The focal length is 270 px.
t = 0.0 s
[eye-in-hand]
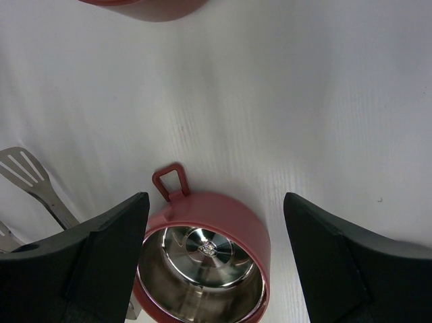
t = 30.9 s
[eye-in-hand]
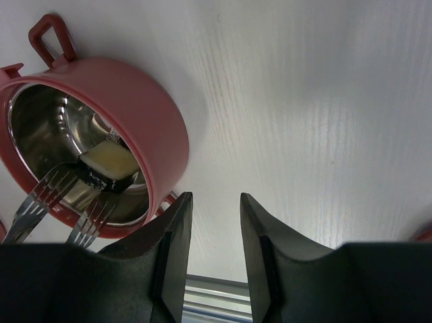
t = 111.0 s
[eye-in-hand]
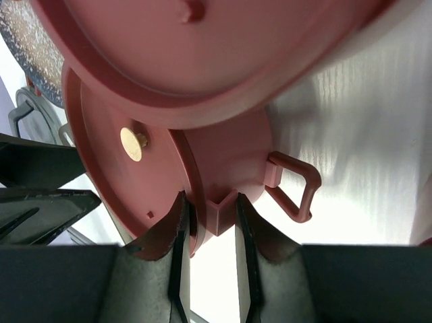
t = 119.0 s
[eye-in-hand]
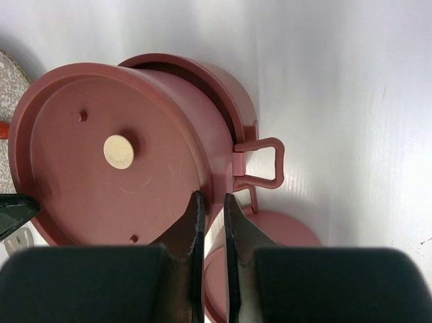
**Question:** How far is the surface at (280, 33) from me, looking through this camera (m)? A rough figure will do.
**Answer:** 0.26 m

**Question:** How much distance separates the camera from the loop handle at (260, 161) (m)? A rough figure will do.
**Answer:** 0.31 m

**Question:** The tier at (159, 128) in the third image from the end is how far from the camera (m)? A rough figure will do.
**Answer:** 0.19 m

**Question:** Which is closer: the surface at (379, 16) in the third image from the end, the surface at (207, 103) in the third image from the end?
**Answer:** The surface at (379, 16) in the third image from the end

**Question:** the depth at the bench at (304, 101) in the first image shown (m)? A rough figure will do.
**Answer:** 0.24 m

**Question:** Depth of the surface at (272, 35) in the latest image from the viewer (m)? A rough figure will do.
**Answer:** 0.26 m

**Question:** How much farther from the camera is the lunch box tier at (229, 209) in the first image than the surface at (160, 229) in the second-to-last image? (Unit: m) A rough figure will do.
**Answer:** 0.17 m

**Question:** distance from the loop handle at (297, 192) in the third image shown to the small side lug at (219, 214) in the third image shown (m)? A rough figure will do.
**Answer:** 0.08 m

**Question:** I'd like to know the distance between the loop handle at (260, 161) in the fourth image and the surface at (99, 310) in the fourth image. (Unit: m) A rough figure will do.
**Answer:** 0.29 m

